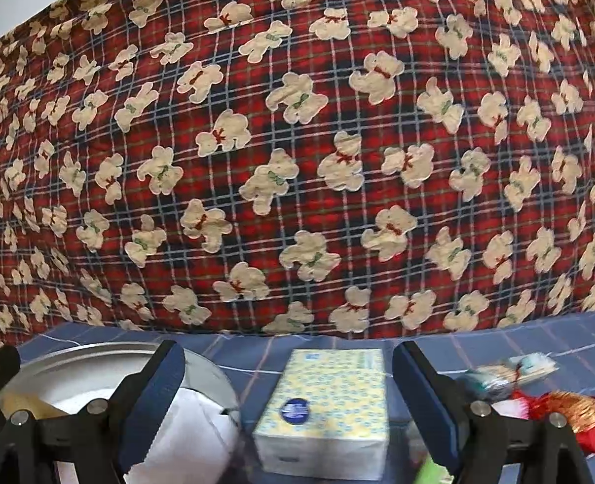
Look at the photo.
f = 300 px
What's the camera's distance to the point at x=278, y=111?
Roughly 36.5cm
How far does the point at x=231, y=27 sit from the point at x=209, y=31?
Roughly 3.6cm
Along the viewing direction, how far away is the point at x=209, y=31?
Roughly 37.6cm
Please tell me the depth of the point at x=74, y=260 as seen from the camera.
Roughly 43.6cm
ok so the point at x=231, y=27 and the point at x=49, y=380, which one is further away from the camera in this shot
The point at x=231, y=27
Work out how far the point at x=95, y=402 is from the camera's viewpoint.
Roughly 6.4cm
